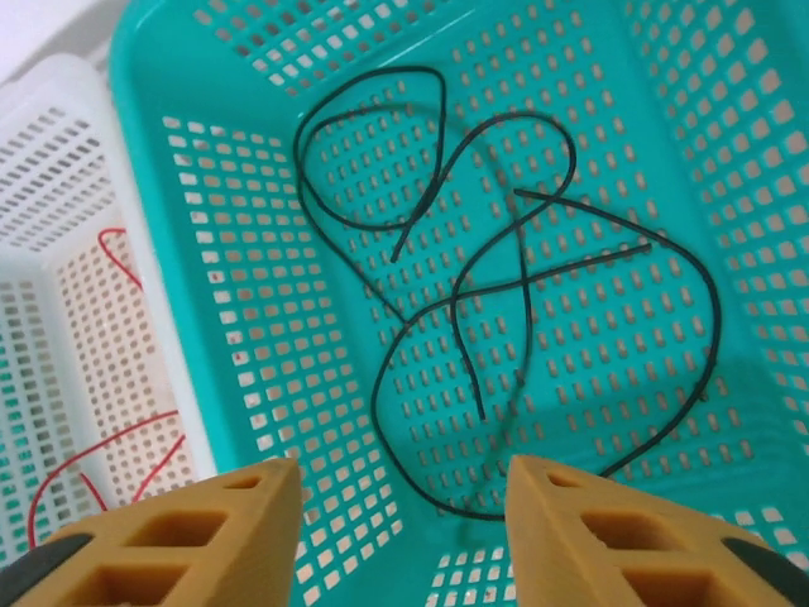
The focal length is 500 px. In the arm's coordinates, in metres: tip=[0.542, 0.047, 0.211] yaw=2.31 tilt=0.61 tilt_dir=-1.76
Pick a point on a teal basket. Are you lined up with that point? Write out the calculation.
Teal basket: at (680, 98)
Where the gripper would land, going straight down: (542, 367)
Error right in the image ~ 0.063 m
Error up in the image ~ 0.124 m
Image right, in the arm's axes = (cos(yaw), sin(yaw)) = (cos(2.31), sin(2.31)) = (-0.674, 0.739)
Image up, in the arm's axes = (-sin(yaw), cos(yaw)) = (-0.739, -0.674)
Move = error right * image right + error up * image up = 0.063 * (-0.674, 0.739) + 0.124 * (-0.739, -0.674) = (-0.134, -0.037) m
Target = tip + move = (0.542, 0.047) + (-0.134, -0.037) = (0.408, 0.010) m
Distance to move = sqrt((-0.134)**2 + (-0.037)**2) = 0.139 m
Lined up (within 0.02 m)? 0.139 >= 0.02, so no
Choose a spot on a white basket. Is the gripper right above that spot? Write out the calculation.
White basket: at (82, 369)
Where the gripper would land, going straight down: (542, 367)
Error right in the image ~ -0.369 m
Error up in the image ~ -0.021 m
Image right, in the arm's axes = (cos(yaw), sin(yaw)) = (cos(2.31), sin(2.31)) = (-0.674, 0.739)
Image up, in the arm's axes = (-sin(yaw), cos(yaw)) = (-0.739, -0.674)
Move = error right * image right + error up * image up = -0.369 * (-0.674, 0.739) + (-0.021) * (-0.739, -0.674) = (0.264, -0.259) m
Target = tip + move = (0.542, 0.047) + (0.264, -0.259) = (0.806, -0.212) m
Distance to move = sqrt(0.264**2 + (-0.259)**2) = 0.370 m
Lined up (within 0.02 m)? 0.370 >= 0.02, so no
